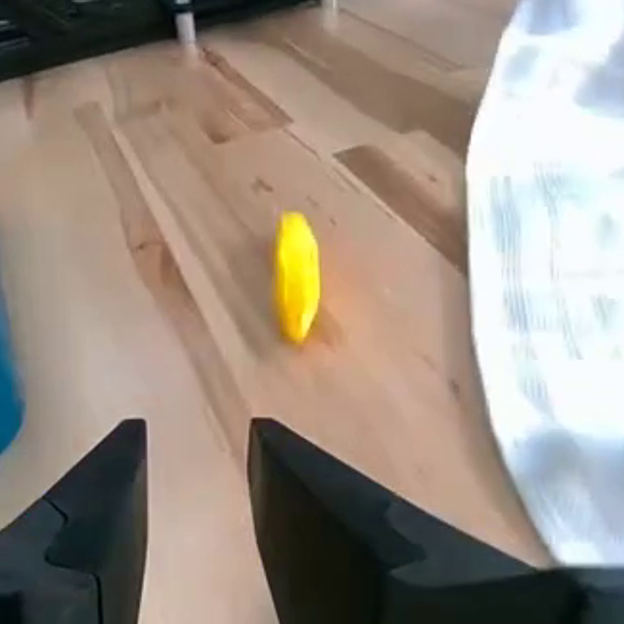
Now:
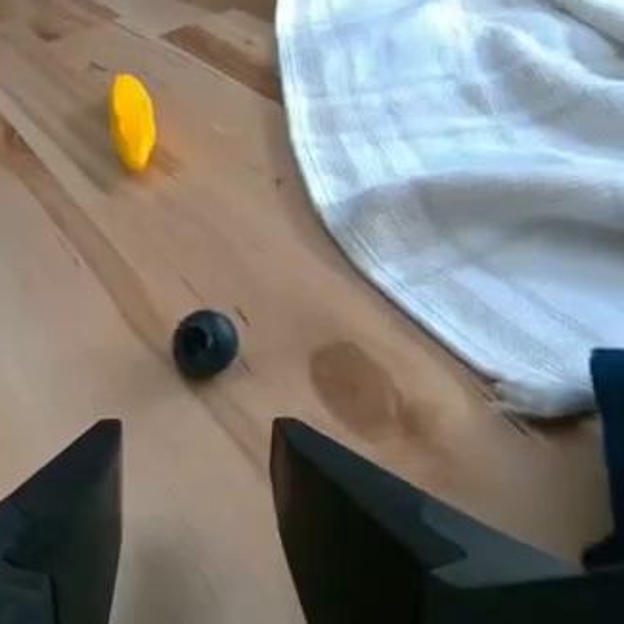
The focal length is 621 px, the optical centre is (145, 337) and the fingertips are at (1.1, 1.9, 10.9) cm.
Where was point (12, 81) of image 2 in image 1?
[175, 190]
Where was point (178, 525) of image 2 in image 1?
out of view
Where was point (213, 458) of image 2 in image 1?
out of view
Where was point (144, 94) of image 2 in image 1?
[311, 242]
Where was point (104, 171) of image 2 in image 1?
[259, 328]
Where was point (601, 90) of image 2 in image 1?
out of view
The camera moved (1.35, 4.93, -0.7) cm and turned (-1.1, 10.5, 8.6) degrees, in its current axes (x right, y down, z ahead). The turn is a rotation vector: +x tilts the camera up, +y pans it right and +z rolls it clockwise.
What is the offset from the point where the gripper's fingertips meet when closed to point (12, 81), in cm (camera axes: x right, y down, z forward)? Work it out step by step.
In image 1: (175, 190)
Lens distortion: small
Without the rotation = (175, 190) rotated by (1.1, -10.5, -8.6) degrees = (37, 181)
Shift in y = 181 - 81 = 100 px
Pixels from centre = 181 - 337 = -156 px
Depth = (focal length * move down - pixels from centre * move ahead) / shift = (621 * 4.93 - (-156) * (-0.7)) / 100 = (3061.53 - 109.2) / 100 = 2952.33 / 100 = 29.5 cm
Right of the camera = (x - centre x) * depth / focal length = (12 - 145) * 29.5 / 621 = -6.3 cm
Down from the camera = (y - centre y) * depth / focal length = (81 - 337) * 29.5 / 621 = -12.2 cm
Offset = (right, down, depth) - fingertips = (-6.3, -12.2, 29.5) - (1.1, 1.9, 10.9) = (-7.4, -14.1, 18.6) cm
Between the fingers? no
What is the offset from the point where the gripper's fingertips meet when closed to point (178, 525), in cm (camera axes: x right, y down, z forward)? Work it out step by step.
In image 1: out of view, so can't triangulate
Depth ~ 12.1 cm
Right of the camera = (x - centre x) * depth / focal length = (178 - 145) * 12.1 / 621 = 0.6 cm
Down from the camera = (y - centre y) * depth / focal length = (525 - 337) * 12.1 / 621 = 3.7 cm
Offset = (right, down, depth) - fingertips = (0.6, 3.7, 12.1) - (1.1, 1.9, 10.9) = (-0.5, 1.8, 1.2) cm
Between the fingers? no
